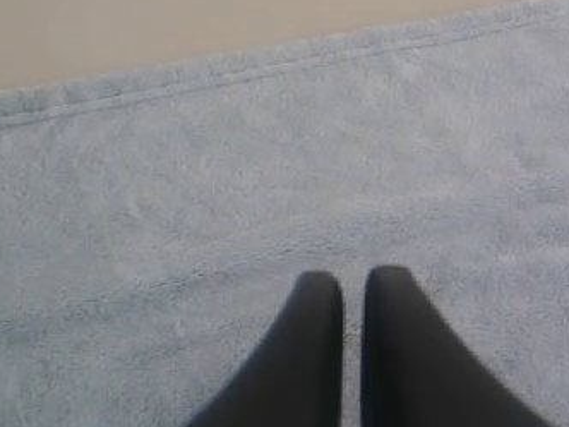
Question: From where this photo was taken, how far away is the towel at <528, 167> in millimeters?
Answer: 491

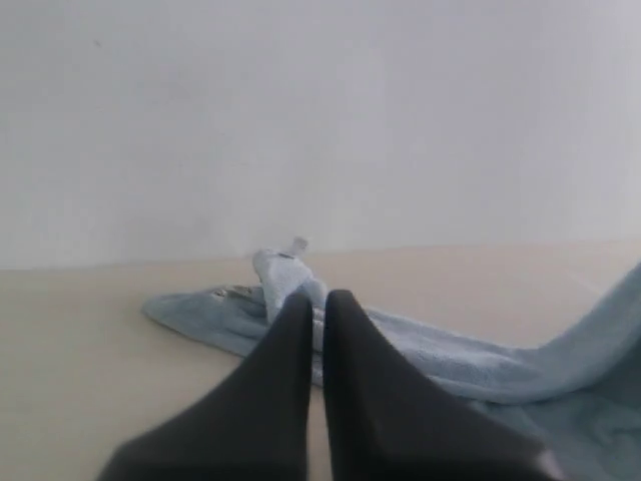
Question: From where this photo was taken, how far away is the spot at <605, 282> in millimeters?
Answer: 973

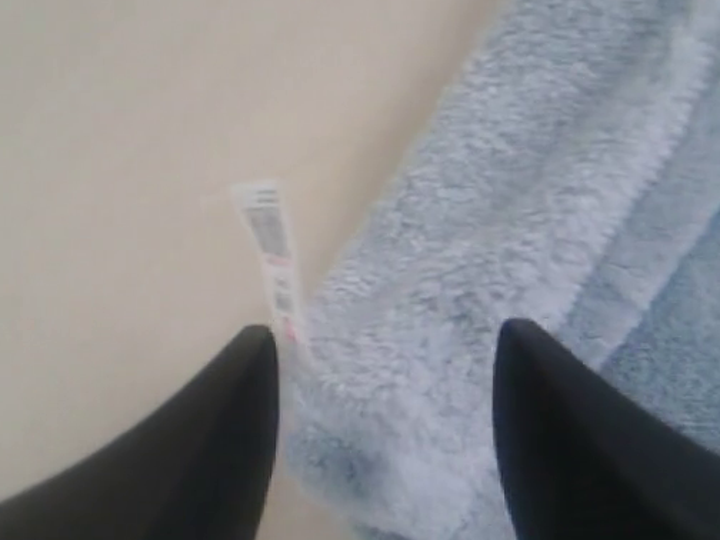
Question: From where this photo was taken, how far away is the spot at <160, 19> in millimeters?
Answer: 239

